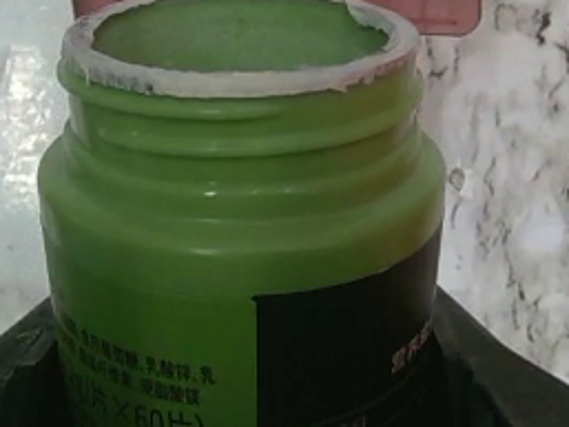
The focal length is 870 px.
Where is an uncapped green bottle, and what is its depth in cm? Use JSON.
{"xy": [240, 306], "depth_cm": 8.7}
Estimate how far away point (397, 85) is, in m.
0.09
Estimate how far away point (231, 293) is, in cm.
8.6
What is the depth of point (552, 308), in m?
0.20
